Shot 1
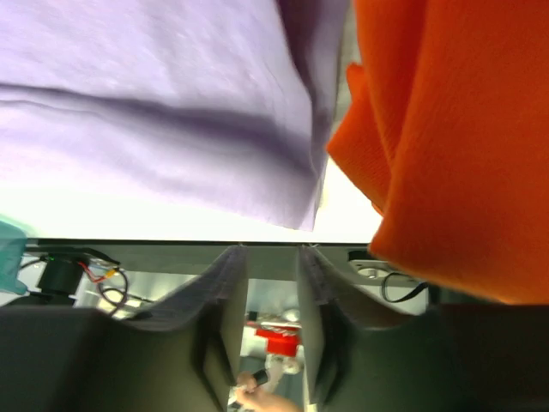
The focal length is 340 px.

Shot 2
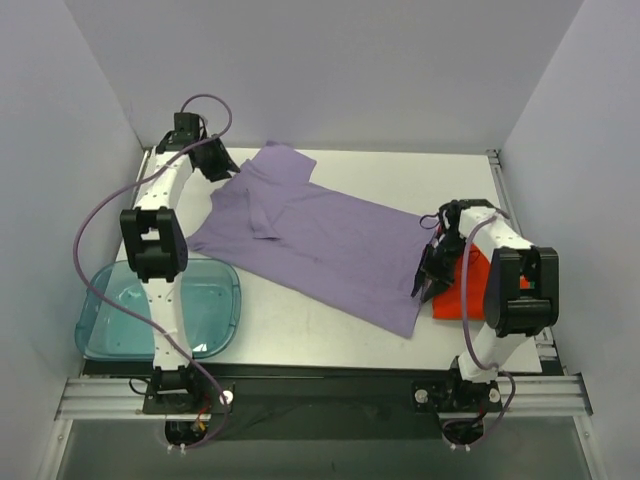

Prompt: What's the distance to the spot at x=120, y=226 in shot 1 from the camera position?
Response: 36.9 cm

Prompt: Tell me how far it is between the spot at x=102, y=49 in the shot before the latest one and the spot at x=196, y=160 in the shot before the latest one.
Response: 8.2 cm

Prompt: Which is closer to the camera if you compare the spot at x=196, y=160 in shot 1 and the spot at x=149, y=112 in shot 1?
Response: the spot at x=149, y=112 in shot 1

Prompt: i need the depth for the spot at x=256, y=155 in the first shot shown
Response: 18.9 cm

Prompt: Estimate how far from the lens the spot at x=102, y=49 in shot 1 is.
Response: 13.5 cm

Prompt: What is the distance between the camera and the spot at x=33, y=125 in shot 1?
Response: 19.9 cm

